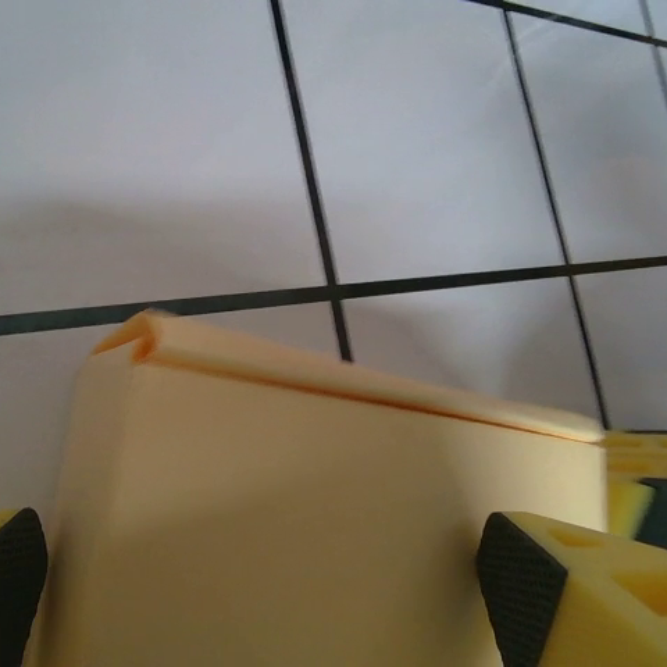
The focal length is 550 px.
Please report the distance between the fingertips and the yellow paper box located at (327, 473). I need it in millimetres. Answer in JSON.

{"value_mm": 20}

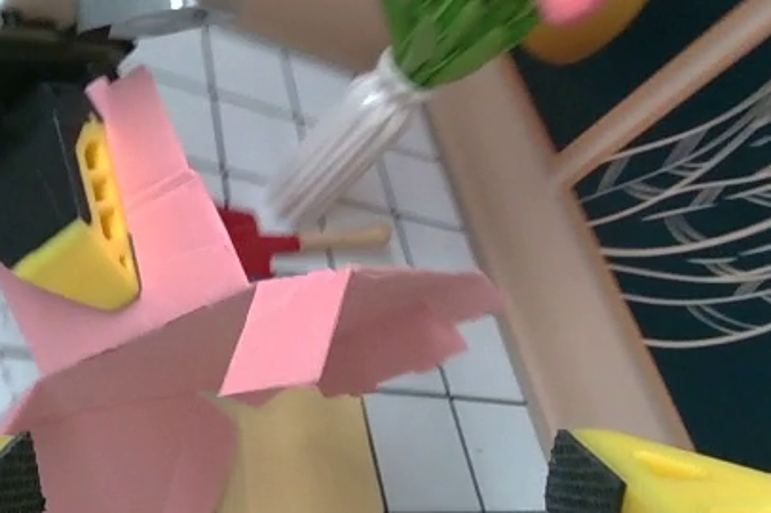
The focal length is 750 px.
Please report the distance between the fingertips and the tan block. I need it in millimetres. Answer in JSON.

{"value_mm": 411}

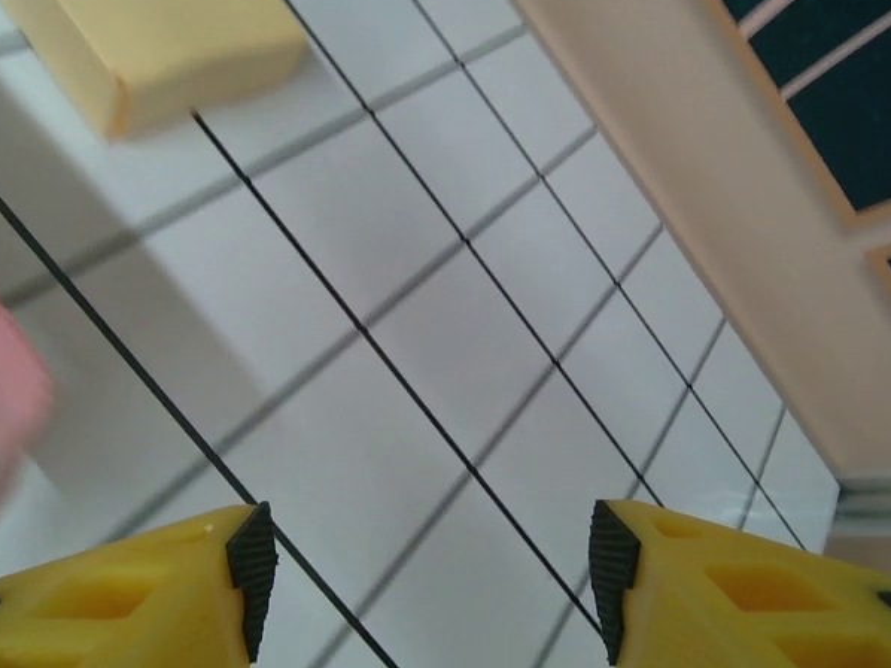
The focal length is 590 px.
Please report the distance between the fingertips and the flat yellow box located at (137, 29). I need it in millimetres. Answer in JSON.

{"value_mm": 254}

